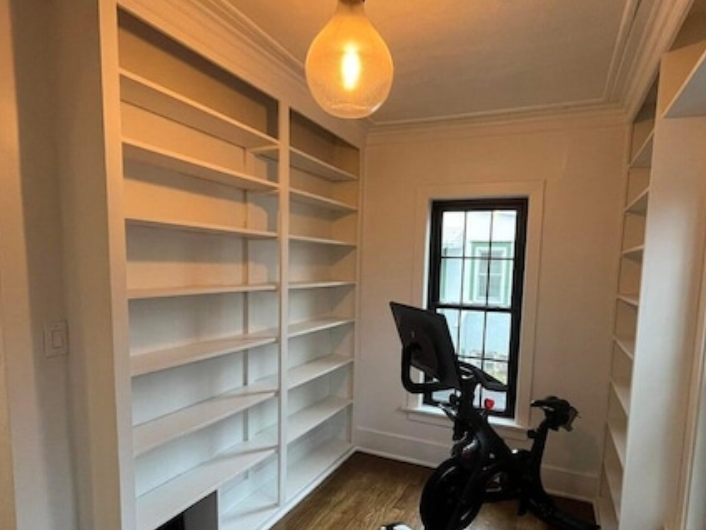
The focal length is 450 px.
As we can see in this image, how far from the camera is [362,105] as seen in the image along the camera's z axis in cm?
157

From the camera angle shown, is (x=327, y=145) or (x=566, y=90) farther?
(x=327, y=145)

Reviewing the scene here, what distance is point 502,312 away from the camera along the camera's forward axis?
3.31m

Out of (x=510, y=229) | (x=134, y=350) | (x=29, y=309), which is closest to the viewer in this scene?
(x=29, y=309)

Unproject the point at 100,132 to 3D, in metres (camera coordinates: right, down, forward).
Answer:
(-0.87, -0.45, 1.68)

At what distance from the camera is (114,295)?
169cm

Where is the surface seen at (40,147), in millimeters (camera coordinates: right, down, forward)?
(-1116, -407, 1745)

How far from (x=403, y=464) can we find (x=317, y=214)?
6.85 feet

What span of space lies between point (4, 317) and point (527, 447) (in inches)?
123

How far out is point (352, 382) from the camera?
11.8 feet

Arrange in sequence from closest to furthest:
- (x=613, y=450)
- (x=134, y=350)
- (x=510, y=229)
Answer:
(x=134, y=350)
(x=613, y=450)
(x=510, y=229)

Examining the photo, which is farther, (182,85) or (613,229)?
(613,229)

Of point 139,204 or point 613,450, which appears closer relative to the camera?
point 139,204

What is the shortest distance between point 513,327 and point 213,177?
90.0 inches

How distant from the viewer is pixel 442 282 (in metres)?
3.54

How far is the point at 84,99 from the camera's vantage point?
1710 mm

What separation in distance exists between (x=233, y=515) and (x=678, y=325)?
8.29 feet

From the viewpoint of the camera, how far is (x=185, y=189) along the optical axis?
7.82 feet

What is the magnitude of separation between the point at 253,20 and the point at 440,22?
842 mm

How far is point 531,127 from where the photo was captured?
3.12 meters

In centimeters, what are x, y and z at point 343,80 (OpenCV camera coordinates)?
(-2, -58, 151)

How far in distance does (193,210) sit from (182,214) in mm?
80

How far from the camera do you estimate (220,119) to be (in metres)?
2.24
